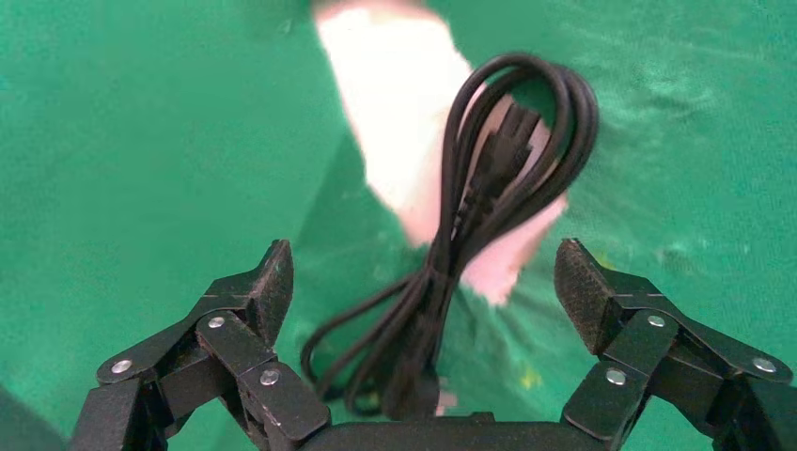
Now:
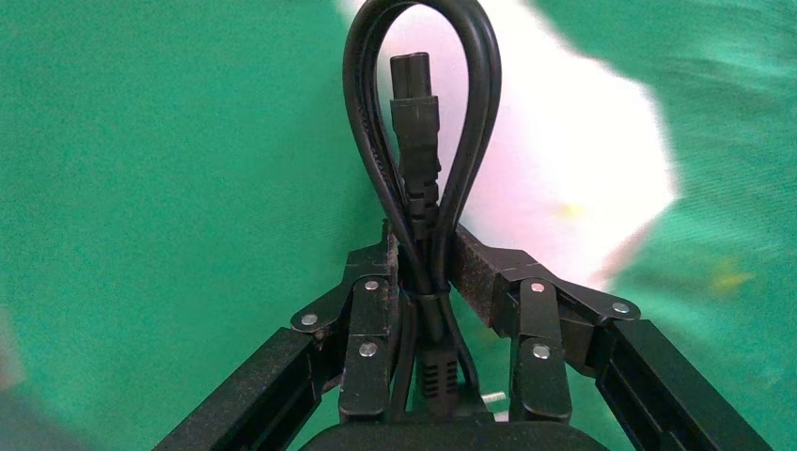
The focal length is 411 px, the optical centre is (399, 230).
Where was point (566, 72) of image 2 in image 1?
[420, 115]
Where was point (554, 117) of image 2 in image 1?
[413, 153]
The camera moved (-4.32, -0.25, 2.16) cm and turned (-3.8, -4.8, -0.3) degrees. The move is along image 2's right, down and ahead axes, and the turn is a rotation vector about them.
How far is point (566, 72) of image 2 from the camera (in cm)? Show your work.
In image 1: (420, 115)
Lens distortion: small
Corrected for the turn = (420, 115) rotated by (3.8, 4.8, 0.3) degrees = (456, 84)
Disparity in x = 456 - 566 = -110 px
Pixels from centre = 456 - 399 = 57 px
Depth = (focal length · move right - pixels from centre · move ahead) / disparity = (411 · (-4.32) - 57 · 2.16) / (-110) = (-1775.52 - 123.12) / (-110) = -1898.64 / (-110) = 17.3 cm
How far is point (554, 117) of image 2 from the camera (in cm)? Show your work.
In image 1: (413, 153)
Lens distortion: small
Corrected for the turn = (413, 153) rotated by (3.8, 4.8, 0.3) degrees = (449, 124)
Disparity in x = 449 - 554 = -105 px
Pixels from centre = 449 - 399 = 50 px
Depth = (focal length · move right - pixels from centre · move ahead) / disparity = (411 · (-4.32) - 50 · 2.16) / (-105) = (-1775.52 - 108) / (-105) = -1883.52 / (-105) = 17.9 cm
